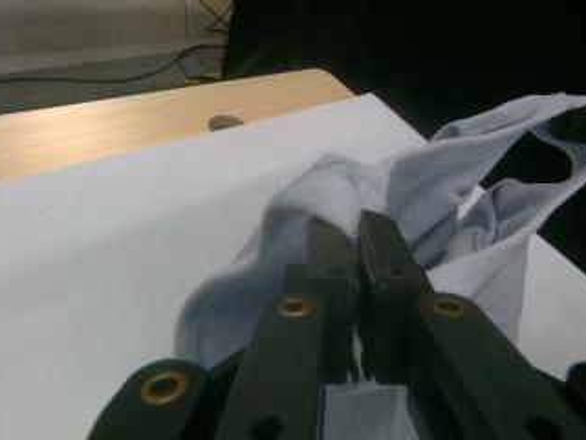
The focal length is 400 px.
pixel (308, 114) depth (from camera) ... 52 centimetres
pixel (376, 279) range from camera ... 8 centimetres
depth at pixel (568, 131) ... 23 centimetres
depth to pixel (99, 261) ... 30 centimetres
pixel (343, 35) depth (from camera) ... 115 centimetres
